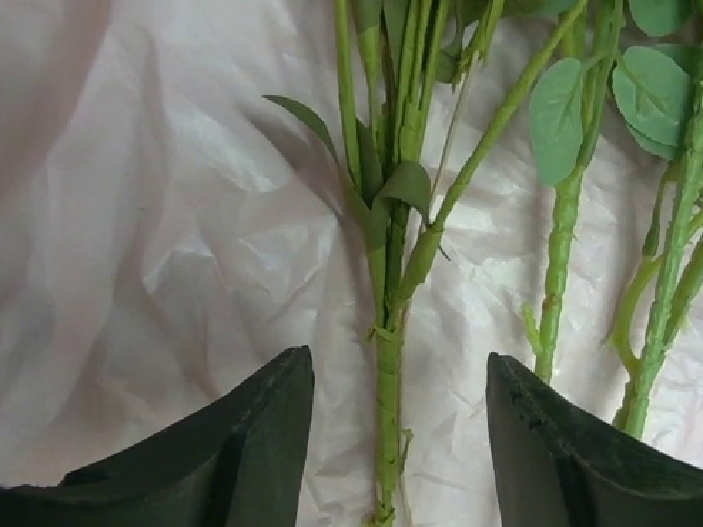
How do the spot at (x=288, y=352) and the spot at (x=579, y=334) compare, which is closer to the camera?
the spot at (x=288, y=352)

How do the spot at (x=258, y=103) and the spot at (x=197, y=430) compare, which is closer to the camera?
the spot at (x=197, y=430)

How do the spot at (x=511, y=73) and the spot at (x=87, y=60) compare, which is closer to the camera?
the spot at (x=87, y=60)

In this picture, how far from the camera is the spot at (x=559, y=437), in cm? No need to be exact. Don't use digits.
nine centimetres

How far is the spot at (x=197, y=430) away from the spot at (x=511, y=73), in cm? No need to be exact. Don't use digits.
thirteen centimetres

